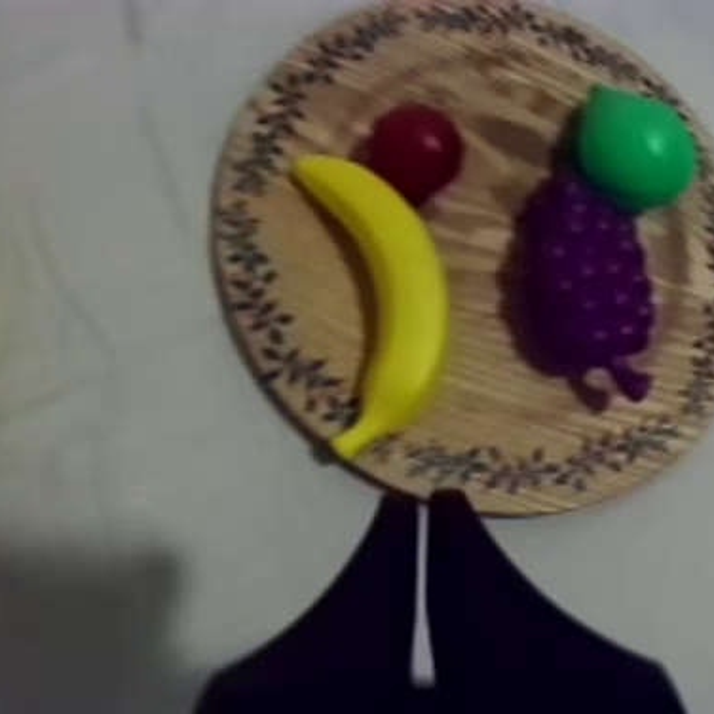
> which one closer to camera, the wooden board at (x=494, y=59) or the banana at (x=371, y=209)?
The nearer one is the banana.
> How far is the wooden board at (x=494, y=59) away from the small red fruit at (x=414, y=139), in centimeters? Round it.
I'd say 12 centimeters.
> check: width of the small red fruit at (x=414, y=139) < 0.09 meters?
yep
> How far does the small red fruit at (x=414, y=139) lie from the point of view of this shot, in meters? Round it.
About 0.36 meters.
